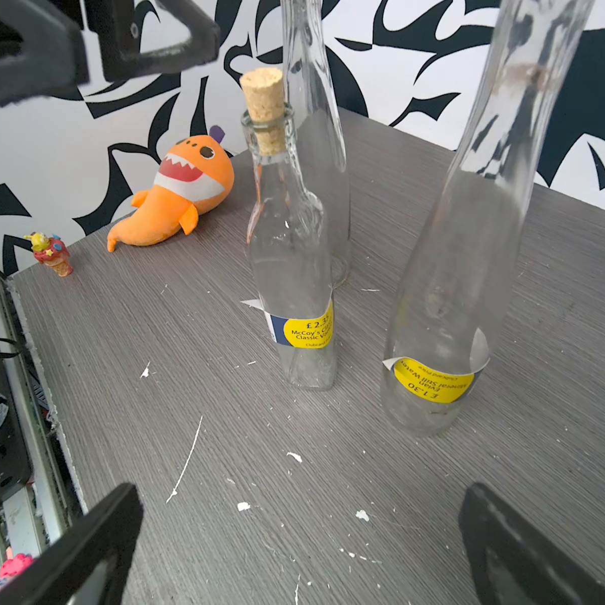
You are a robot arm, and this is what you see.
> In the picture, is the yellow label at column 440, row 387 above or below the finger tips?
Above.
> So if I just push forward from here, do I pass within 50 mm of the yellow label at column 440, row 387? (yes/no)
No.
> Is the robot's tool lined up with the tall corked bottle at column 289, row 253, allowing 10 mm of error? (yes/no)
No.
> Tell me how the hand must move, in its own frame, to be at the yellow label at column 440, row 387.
Right by 93 mm / down by 67 mm / forward by 127 mm.
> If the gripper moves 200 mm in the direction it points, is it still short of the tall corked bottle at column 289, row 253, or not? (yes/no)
No.
